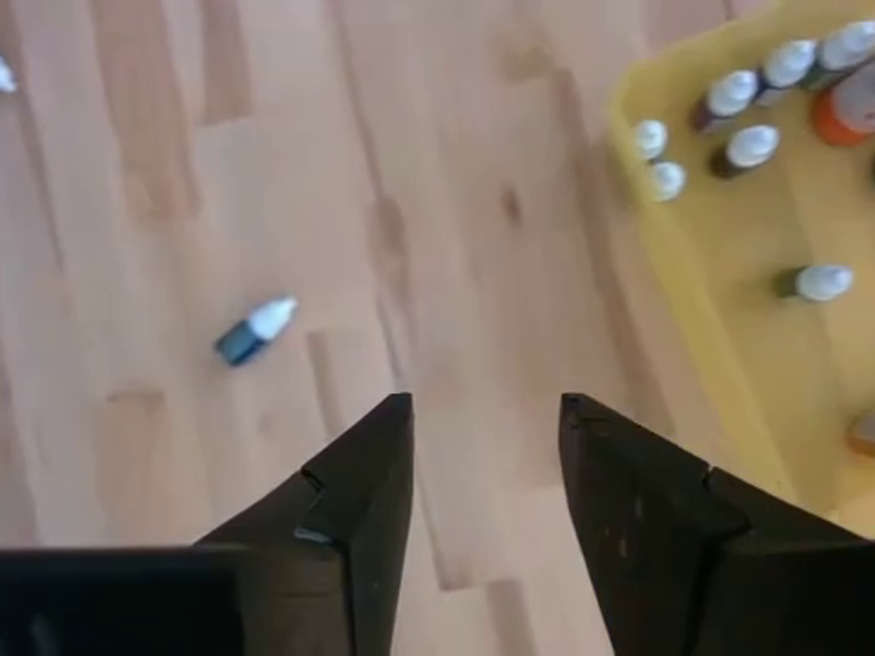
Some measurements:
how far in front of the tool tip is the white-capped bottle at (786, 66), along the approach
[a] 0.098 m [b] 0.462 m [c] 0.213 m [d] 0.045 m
c
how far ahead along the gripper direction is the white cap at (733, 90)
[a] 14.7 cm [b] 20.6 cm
b
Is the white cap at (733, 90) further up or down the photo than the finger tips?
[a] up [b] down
a
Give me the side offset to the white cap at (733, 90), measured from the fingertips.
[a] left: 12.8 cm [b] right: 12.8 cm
b
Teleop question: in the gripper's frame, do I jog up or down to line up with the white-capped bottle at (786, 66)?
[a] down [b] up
b
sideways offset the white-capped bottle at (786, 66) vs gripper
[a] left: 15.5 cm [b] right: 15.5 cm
b
